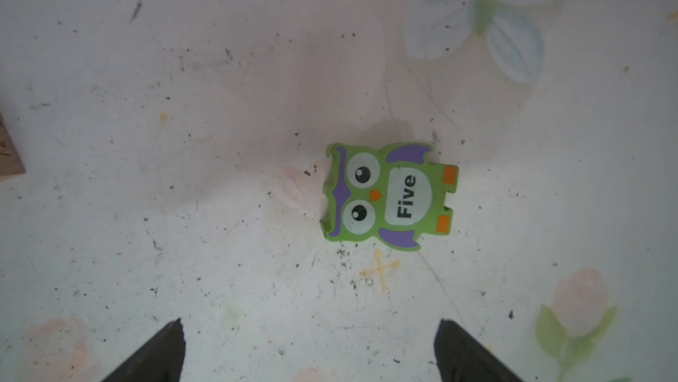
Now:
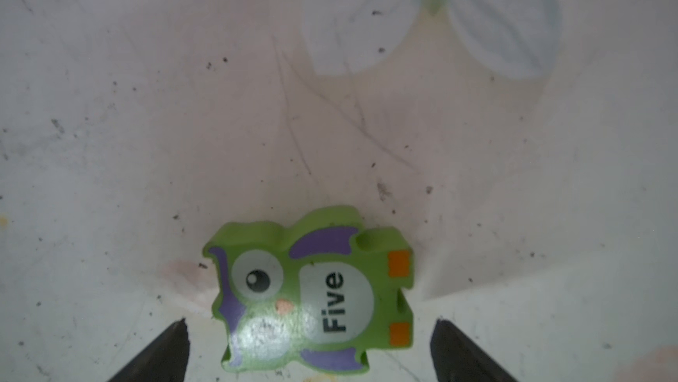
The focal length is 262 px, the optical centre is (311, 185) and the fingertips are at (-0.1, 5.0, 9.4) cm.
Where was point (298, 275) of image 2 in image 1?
[389, 174]
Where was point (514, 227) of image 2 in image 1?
[508, 174]
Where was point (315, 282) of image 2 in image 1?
[398, 180]
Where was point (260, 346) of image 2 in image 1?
[354, 222]
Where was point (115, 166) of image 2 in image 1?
[262, 90]
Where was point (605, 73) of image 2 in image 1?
[566, 87]
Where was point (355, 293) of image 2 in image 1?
[421, 191]
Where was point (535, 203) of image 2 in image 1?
[522, 160]
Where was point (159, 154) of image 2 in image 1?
[296, 87]
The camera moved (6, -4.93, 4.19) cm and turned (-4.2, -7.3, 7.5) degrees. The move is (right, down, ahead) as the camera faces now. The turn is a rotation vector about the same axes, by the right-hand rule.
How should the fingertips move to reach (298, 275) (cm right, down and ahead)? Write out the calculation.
Same point in image 1: (389, 174)
Lens distortion: small
Corrected for the turn = (389, 174) rotated by (4.2, 7.3, -7.5) degrees = (424, 141)
Parallax in y = 141 − 275 = -134 px
Pixels from centre = 141 − 185 = -44 px
Depth = (focal length × move down − pixels from centre × move ahead) / parallax = (262 × (-4.93) − (-44) × 4.19) / (-134) = (-1291.66 − (-184.36)) / (-134) = -1107.3 / (-134) = 8.3 cm
Right of the camera = (x − centre x) × depth / focal length = (298 − 311) × 8.3 / 262 = -0.4 cm
Down from the camera = (y − centre y) × depth / focal length = (275 − 185) × 8.3 / 262 = 2.9 cm
Offset = (right, down, depth) − fingertips = (-0.4, 2.9, 8.3) − (-0.1, 5.0, 9.4) = (-0.3, -2.1, -1.1) cm
Would the fingertips close on that exact spot? no
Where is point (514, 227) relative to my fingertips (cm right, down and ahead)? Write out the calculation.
Same point in image 1: (508, 174)
Lens distortion: small
Corrected for the turn = (508, 174) rotated by (4.2, 7.3, -7.5) degrees = (563, 121)
Parallax in y = 121 − 227 = -106 px
Pixels from centre = 121 − 185 = -64 px
Depth = (focal length × move down − pixels from centre × move ahead) / parallax = (262 × (-4.93) − (-64) × 4.19) / (-106) = (-1291.66 − (-268.16)) / (-106) = -1023.5 / (-106) = 9.7 cm
Right of the camera ≈ 7.6 cm
Down from the camera ≈ 1.4 cm
Offset = (right, down, depth) − fingertips = (7.6, 1.4, 9.7) − (-0.1, 5.0, 9.4) = (7.7, -3.6, 0.3) cm
Would the fingertips close on that exact spot? no
